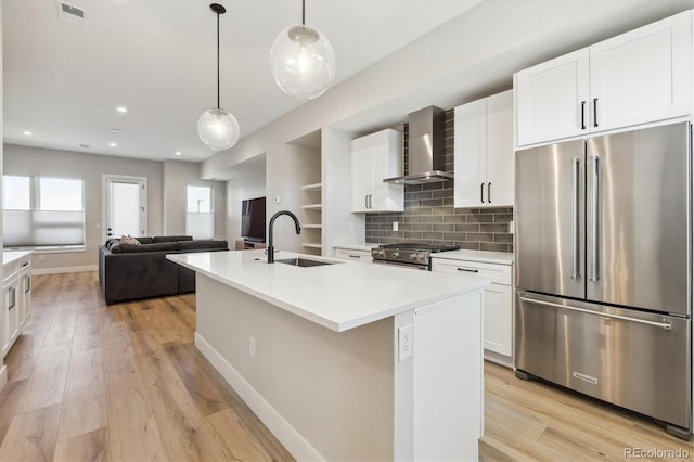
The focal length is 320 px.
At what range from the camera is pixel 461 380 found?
1409mm

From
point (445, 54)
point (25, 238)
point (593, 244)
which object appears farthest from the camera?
point (25, 238)

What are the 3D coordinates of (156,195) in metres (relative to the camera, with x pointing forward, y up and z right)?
(8.35, 0.93, -5.03)

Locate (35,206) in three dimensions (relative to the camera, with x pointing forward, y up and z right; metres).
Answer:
(6.91, 0.53, -6.81)

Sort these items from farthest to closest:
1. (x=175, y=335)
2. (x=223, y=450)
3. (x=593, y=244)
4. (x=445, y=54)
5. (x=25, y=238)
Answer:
(x=25, y=238), (x=175, y=335), (x=445, y=54), (x=593, y=244), (x=223, y=450)

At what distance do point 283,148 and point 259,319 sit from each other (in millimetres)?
3547

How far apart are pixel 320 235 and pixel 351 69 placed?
8.10ft

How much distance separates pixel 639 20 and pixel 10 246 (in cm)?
1028

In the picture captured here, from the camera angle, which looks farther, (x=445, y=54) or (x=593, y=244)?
(x=445, y=54)

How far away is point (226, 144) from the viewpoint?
110 inches

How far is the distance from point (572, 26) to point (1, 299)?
4242 millimetres

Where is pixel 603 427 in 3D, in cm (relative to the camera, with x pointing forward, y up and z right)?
(180, -112, 146)

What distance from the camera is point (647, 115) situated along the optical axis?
1788mm

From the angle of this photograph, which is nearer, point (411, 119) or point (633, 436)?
point (633, 436)

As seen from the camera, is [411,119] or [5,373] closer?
[5,373]

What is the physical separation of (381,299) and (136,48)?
3.46m

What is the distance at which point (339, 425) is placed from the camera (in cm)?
133

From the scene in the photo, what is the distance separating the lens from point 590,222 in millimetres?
1980

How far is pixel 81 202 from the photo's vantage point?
24.3 feet

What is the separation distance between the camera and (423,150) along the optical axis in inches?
134

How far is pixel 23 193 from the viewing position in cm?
678

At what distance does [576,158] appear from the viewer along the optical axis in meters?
2.05

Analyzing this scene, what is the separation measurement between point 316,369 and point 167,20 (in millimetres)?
2952
